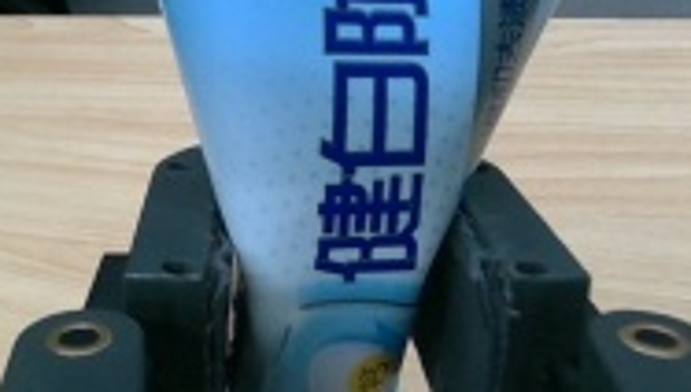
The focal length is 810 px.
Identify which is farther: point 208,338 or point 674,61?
point 674,61

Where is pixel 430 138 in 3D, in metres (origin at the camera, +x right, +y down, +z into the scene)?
(0.008, -0.006, 0.078)

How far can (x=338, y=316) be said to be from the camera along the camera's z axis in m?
0.084

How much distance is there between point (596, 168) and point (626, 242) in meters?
0.039

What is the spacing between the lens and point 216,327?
78 mm

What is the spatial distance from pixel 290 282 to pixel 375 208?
1.2 cm

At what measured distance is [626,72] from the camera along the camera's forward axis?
354 millimetres

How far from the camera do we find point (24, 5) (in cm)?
151.8

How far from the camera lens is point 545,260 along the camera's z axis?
0.079 m

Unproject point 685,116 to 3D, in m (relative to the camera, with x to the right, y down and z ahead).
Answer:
(0.131, -0.031, 0.326)

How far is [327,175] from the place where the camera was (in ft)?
0.254

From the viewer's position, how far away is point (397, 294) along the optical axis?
0.085 m

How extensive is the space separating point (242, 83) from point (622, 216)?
0.793 ft

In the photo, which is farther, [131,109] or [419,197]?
[131,109]

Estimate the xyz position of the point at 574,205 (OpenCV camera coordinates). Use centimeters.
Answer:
(8.1, 0.3, 29.8)

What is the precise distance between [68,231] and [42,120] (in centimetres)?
9.3

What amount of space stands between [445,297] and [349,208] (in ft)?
0.051

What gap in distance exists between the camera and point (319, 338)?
0.085 meters

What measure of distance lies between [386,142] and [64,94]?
364mm

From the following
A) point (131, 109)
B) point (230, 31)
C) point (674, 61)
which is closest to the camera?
point (230, 31)

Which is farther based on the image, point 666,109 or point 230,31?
point 666,109

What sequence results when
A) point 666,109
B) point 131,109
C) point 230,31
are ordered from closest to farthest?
point 230,31 < point 666,109 < point 131,109

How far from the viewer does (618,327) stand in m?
0.076
